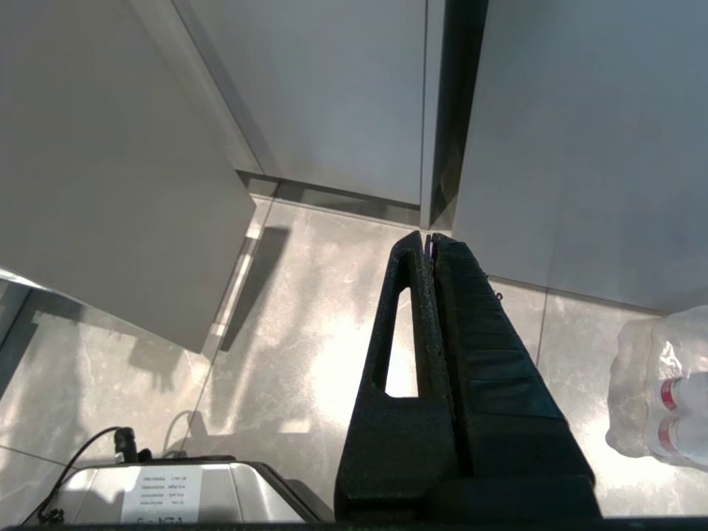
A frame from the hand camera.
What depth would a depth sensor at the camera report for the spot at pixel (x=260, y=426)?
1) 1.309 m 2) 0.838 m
2) 0.838 m
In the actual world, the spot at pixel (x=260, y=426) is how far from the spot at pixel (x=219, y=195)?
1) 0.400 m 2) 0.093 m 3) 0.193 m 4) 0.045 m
1) 0.400 m
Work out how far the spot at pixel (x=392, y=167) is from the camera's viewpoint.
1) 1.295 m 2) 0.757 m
2) 0.757 m
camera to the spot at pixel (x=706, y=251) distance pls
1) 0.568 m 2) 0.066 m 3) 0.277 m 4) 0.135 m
1) 0.568 m
